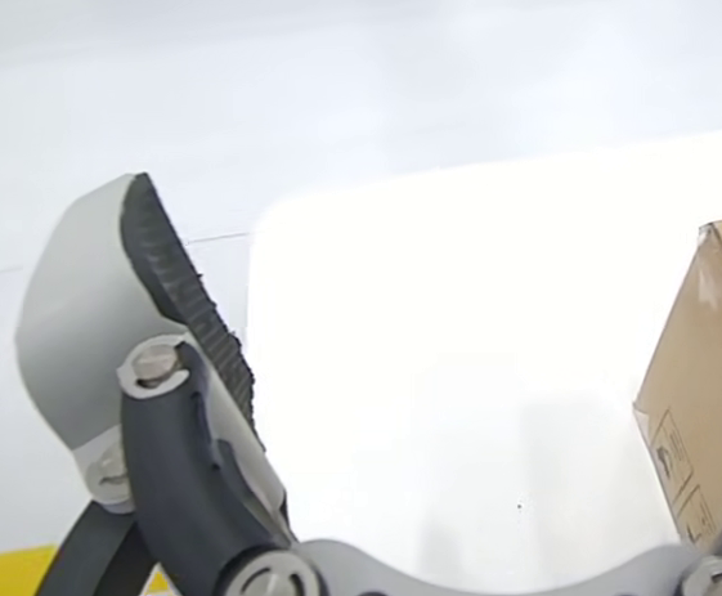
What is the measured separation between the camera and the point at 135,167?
1627 mm

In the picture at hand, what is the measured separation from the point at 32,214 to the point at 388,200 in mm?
1340

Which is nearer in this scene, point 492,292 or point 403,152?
point 492,292

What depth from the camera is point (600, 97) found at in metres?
1.584

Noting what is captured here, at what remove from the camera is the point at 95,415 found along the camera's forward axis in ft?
0.300

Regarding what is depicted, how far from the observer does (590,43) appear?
5.716 ft

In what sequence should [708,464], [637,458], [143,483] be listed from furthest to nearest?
[637,458] → [708,464] → [143,483]

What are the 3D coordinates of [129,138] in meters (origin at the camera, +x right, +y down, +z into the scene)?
(-0.601, -0.418, 1.701)

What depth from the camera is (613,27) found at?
178.2 cm

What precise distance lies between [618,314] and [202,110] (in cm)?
156.9

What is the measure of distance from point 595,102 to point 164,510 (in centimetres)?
172.7

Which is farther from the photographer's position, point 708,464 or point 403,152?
point 403,152

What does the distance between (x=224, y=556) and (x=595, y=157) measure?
48.4 centimetres

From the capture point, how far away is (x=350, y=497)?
1.154 feet

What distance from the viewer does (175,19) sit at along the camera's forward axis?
6.776ft

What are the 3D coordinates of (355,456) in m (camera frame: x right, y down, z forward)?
(-0.001, 0.086, 0.365)

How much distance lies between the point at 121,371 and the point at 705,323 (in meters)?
0.237

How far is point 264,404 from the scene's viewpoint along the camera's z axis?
0.391 m

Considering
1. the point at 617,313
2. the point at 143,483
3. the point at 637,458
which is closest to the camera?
the point at 143,483

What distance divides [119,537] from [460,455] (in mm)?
285

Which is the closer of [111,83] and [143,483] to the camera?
[143,483]

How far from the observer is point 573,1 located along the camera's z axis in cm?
190.0

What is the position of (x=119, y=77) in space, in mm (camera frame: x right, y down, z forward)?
(-710, -645, 1888)
